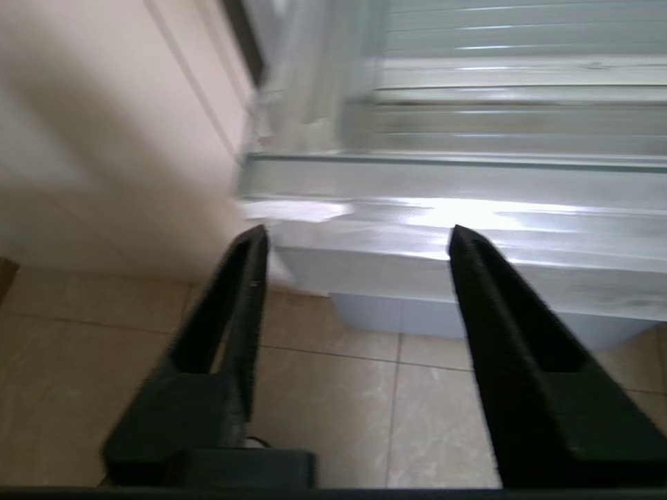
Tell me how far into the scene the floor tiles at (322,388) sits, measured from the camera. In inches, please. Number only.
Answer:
44.6
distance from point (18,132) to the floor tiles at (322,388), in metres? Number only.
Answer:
0.827
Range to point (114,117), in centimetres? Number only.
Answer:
60.3
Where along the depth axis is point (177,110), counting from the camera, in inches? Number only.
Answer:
22.7
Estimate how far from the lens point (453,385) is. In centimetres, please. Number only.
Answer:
109.5
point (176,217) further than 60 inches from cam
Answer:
No.
